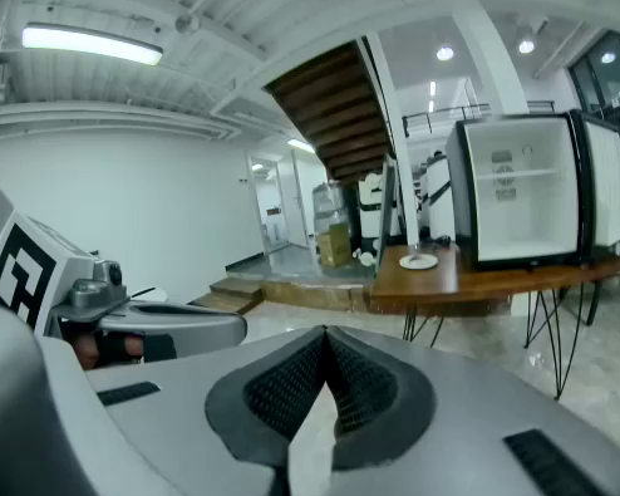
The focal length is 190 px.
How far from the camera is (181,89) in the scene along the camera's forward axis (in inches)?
88.51

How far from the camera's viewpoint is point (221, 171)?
3829 mm

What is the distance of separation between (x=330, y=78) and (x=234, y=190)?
9.963 ft

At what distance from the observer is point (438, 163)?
5.606 ft

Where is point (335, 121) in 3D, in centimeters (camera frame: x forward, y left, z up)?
(304.1, -44.7, 232.0)

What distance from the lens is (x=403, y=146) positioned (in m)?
1.611

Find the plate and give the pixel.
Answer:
(417, 261)

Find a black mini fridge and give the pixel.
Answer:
[534, 190]

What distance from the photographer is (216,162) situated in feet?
12.177

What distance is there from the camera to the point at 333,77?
2332 mm

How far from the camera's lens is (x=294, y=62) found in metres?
1.950

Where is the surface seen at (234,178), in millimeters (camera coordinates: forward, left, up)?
(4118, 1778, 1576)

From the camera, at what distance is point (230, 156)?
399.5 centimetres
